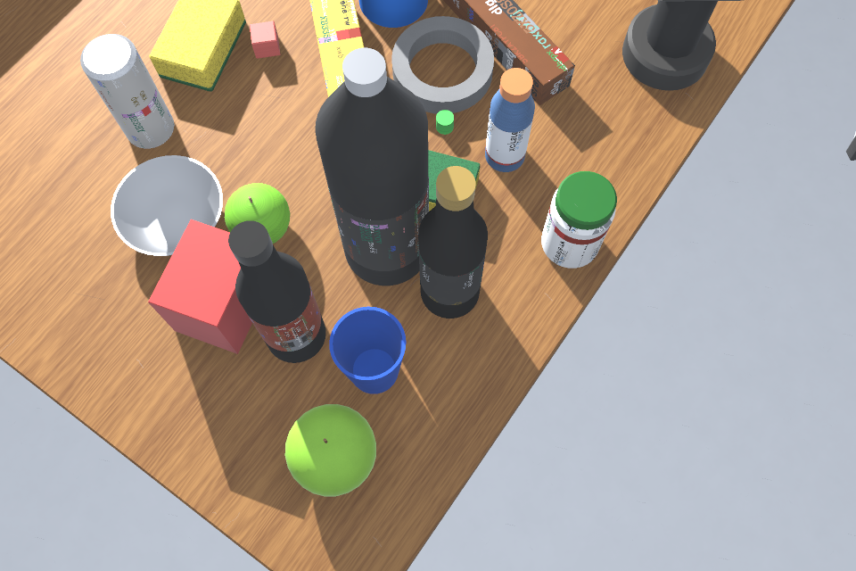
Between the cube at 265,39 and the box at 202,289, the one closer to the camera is the box.
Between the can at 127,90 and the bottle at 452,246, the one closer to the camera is the bottle.
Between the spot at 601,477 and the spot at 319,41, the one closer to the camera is the spot at 319,41.
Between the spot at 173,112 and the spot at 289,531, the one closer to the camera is the spot at 289,531.
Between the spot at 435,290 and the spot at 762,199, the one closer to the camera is the spot at 435,290.
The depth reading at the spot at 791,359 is 178.8 cm.
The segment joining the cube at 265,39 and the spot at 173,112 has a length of 13.0 cm.
